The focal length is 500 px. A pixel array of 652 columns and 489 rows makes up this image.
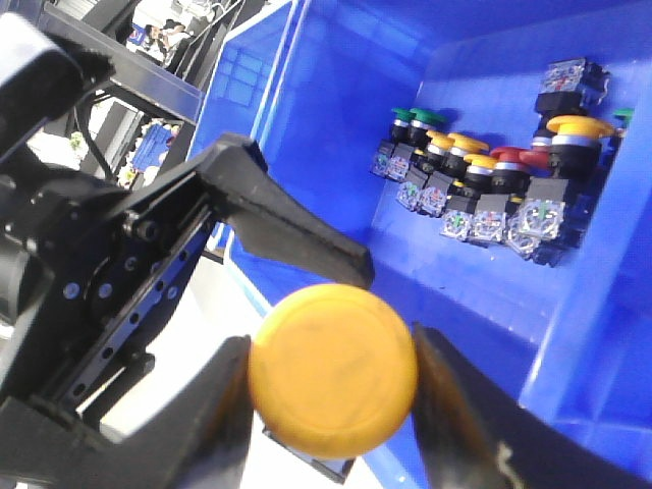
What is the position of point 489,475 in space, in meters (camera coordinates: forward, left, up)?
(0.063, -0.020, -0.030)

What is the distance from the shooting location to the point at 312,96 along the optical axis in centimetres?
52.6

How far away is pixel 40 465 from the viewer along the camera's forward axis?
0.543ft

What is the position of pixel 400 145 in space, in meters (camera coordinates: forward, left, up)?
(0.494, -0.070, 0.088)

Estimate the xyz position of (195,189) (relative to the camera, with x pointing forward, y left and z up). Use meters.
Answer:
(0.211, 0.057, 0.019)

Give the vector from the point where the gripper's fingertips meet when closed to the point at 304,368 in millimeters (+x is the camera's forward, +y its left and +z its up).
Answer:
(-16, 6, 5)

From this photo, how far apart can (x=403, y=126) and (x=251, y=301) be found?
22.4 centimetres

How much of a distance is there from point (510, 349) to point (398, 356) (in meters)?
0.266

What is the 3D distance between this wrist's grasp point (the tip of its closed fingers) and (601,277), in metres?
0.085

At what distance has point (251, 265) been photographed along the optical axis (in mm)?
512

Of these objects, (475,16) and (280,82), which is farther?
(280,82)

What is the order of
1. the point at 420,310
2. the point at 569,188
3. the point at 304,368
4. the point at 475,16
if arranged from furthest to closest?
1. the point at 475,16
2. the point at 420,310
3. the point at 569,188
4. the point at 304,368

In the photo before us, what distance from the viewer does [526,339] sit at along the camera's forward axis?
33.3cm

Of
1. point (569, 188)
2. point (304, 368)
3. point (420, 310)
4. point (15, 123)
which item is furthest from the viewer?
point (420, 310)

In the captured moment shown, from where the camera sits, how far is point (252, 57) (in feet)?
2.667

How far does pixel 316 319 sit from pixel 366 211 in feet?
1.463

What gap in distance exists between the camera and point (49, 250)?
0.165m

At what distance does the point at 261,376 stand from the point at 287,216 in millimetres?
110

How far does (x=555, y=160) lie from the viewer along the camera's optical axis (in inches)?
12.23

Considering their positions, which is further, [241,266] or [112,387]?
[241,266]

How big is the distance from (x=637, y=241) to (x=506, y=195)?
0.676ft

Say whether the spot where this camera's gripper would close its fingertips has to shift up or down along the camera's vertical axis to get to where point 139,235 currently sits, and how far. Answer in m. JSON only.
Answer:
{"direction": "up", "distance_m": 0.031}

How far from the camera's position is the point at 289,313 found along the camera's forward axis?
0.106 meters

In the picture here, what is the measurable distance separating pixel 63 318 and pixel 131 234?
3.6 centimetres

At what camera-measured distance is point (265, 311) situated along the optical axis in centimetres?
40.2

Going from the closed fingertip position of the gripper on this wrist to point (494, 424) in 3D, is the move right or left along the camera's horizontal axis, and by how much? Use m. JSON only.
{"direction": "right", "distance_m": 0.024}

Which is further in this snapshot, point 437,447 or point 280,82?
point 280,82
